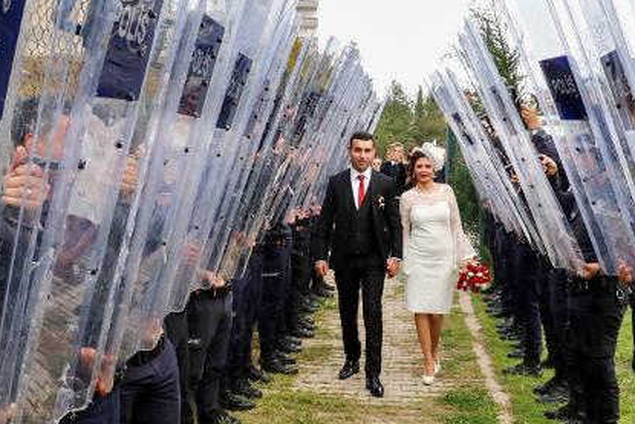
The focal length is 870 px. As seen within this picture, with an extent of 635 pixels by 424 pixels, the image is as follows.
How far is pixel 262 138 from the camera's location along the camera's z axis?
5561mm

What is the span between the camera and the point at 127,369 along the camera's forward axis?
3462 mm

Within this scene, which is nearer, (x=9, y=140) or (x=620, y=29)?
(x=9, y=140)

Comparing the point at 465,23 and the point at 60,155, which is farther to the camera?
the point at 465,23

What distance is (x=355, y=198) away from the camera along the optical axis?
7.65 meters

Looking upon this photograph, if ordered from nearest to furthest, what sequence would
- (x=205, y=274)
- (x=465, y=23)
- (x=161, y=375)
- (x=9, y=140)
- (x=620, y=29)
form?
(x=9, y=140), (x=620, y=29), (x=161, y=375), (x=205, y=274), (x=465, y=23)

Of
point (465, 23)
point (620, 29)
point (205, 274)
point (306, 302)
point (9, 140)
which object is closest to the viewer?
point (9, 140)

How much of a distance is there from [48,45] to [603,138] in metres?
2.92

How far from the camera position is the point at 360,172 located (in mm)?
7750

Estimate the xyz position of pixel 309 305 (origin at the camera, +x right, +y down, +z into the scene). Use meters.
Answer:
(-0.10, 1.26, 11.76)

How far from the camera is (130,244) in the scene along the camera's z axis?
2.62 m

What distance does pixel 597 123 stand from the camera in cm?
401

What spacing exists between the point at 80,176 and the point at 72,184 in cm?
9

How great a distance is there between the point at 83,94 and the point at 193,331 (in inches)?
130

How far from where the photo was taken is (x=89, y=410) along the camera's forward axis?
111 inches

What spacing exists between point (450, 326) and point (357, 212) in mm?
3530

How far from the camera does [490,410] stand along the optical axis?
6.68 meters

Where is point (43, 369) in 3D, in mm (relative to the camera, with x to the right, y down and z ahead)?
(-672, 387, 2154)

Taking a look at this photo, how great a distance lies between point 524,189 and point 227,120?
110 inches

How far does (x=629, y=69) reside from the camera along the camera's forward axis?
9.57 ft

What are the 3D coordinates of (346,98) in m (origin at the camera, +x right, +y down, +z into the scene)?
(0.36, -1.40, 10.75)

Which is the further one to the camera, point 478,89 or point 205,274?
point 478,89

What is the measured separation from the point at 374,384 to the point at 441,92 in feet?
14.0
